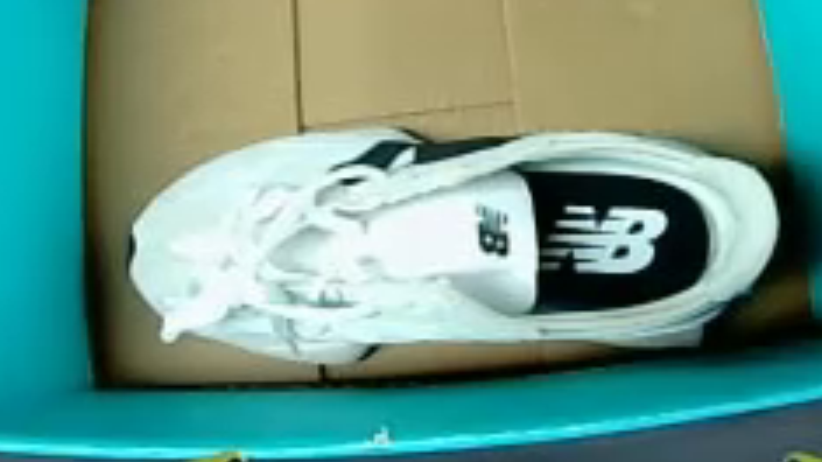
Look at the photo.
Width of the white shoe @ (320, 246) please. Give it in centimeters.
About 7.6 cm.

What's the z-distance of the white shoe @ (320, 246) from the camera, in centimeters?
Depth: 28.8 cm.

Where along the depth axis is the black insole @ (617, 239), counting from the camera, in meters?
It's 0.319 m away.

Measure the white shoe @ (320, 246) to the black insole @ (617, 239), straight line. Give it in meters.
approx 0.127 m

